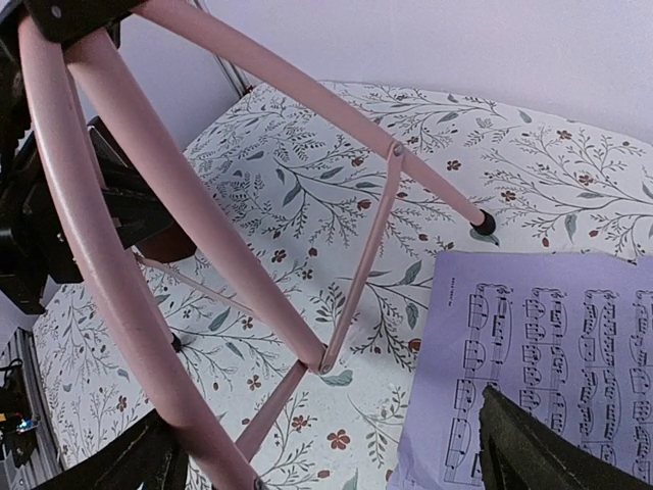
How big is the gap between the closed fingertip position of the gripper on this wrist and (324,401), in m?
0.177

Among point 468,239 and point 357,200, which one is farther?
point 357,200

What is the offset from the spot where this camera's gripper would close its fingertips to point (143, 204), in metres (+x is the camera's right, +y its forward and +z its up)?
(-0.100, 0.074, 0.073)

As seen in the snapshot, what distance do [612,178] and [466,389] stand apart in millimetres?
263

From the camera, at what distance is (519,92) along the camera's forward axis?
0.373 metres

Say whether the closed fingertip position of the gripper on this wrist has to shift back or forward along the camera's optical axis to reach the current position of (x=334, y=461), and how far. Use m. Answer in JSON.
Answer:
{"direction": "forward", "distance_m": 0.129}

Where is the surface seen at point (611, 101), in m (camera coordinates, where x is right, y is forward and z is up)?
(0.331, 0.289, 0.165)

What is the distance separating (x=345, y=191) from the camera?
0.391 m

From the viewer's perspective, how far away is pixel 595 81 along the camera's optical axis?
0.287 metres

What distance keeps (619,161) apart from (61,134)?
43.9 centimetres

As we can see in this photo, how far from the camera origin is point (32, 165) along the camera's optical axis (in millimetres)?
136

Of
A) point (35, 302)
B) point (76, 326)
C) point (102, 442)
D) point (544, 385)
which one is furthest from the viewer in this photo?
point (76, 326)

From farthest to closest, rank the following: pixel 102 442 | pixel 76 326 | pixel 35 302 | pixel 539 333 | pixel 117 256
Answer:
pixel 76 326 > pixel 102 442 > pixel 539 333 > pixel 35 302 > pixel 117 256

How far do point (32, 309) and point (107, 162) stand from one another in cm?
9.6

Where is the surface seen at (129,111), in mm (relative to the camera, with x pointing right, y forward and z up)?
(-55, 81, 37)

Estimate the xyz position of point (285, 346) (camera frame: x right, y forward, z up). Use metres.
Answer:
(-0.038, 0.297, -0.091)

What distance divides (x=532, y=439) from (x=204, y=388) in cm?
30.0

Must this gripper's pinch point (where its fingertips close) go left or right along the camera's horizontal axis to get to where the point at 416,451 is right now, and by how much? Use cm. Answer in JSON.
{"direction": "right", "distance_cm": 6.0}

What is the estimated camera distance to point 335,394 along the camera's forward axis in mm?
256

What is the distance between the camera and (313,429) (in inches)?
9.58

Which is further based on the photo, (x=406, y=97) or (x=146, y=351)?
(x=406, y=97)

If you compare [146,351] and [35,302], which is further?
[35,302]

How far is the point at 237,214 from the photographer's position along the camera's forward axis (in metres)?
0.435

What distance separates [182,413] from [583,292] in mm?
285

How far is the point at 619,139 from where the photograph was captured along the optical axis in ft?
0.958

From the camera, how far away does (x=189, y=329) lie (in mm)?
348

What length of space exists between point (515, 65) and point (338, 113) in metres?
0.332
